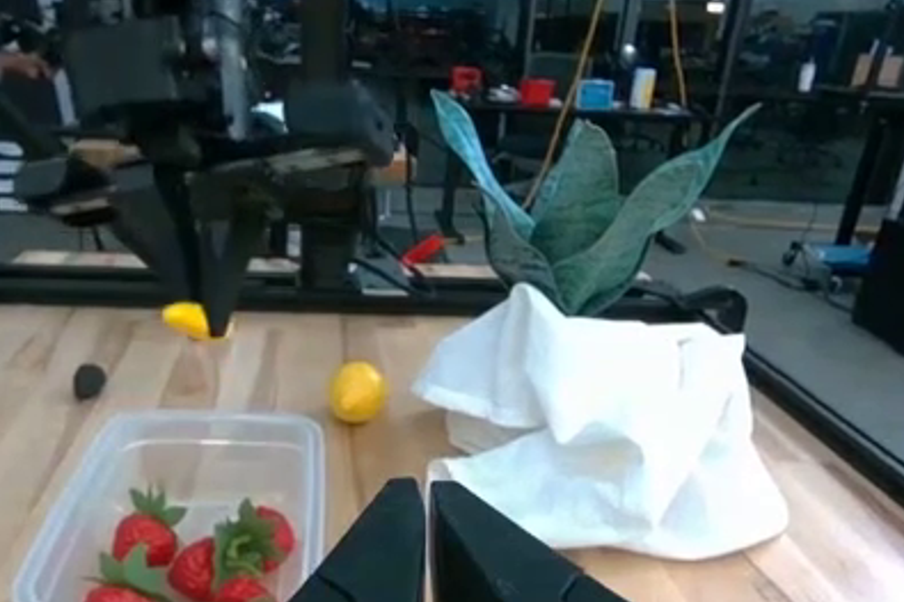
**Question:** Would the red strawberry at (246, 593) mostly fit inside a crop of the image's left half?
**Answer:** Yes.

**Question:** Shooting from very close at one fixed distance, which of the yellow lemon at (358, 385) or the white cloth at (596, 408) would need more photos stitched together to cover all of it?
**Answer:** The white cloth.

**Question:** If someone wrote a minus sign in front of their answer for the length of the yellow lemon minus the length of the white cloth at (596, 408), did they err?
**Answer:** No.

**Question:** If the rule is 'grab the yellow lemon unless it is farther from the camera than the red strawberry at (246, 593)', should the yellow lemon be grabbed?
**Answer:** No.

